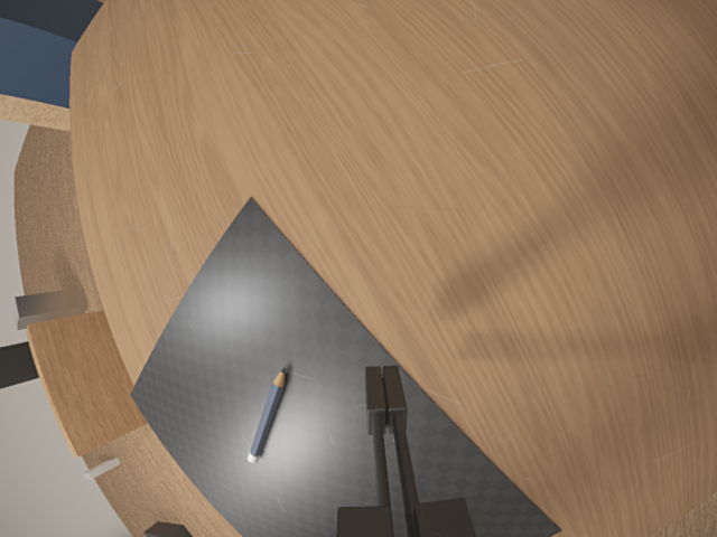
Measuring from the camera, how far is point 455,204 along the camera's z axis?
6.60 inches

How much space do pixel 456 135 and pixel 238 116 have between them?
0.516 feet

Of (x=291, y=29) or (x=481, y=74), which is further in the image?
(x=291, y=29)

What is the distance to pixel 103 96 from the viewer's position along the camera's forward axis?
11.33 inches

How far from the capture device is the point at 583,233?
145 millimetres

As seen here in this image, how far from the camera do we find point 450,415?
17.6 centimetres

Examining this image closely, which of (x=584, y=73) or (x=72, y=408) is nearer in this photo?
(x=584, y=73)

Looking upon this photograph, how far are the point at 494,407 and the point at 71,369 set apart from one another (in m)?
1.850

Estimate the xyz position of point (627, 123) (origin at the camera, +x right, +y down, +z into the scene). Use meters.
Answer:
(0.157, -0.085, 0.128)

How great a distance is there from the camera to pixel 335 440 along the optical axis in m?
0.202

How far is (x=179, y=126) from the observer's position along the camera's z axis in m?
0.233

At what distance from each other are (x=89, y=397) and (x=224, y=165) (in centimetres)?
171.6

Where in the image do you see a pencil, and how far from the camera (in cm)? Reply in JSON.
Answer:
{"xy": [267, 416], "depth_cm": 20.9}

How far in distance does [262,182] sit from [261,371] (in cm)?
13.3

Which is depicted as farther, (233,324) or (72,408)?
(72,408)

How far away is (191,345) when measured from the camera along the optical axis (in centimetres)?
24.1

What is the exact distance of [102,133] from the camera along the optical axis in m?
0.286

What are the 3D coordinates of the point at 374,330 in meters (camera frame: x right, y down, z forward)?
(0.010, 0.037, 0.188)
